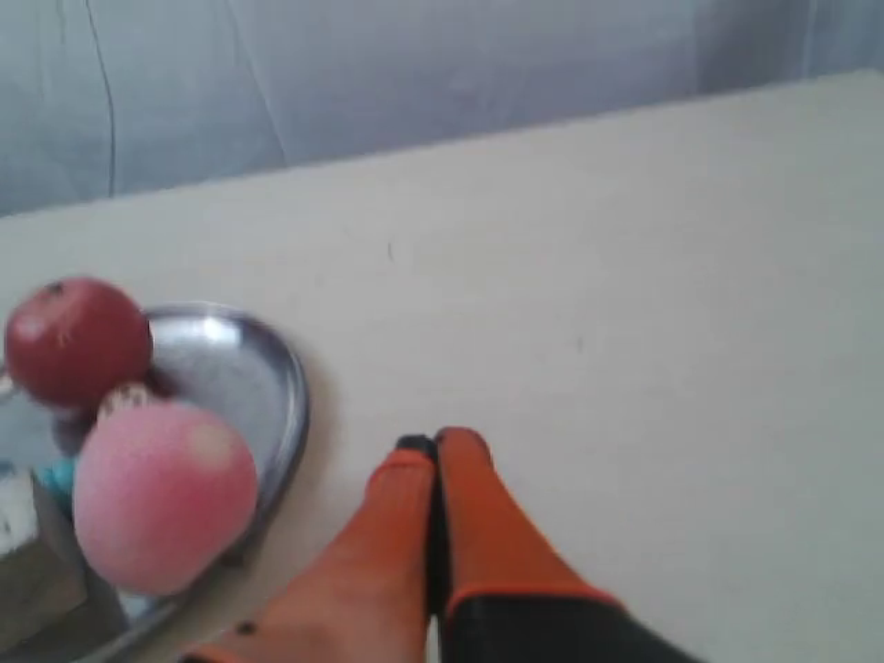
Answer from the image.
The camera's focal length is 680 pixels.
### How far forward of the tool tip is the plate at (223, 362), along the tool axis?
Roughly 0.306 meters.

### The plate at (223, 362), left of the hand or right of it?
Left.

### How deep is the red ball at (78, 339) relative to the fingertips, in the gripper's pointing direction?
Roughly 0.258 meters.

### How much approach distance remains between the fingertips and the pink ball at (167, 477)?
Roughly 0.131 meters.

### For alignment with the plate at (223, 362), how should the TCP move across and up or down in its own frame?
0.138 meters to the left; 0.120 meters down.

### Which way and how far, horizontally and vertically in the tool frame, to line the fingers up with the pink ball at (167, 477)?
0.106 meters to the left; 0.088 meters down.

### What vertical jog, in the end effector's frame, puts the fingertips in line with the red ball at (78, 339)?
0.082 meters down.

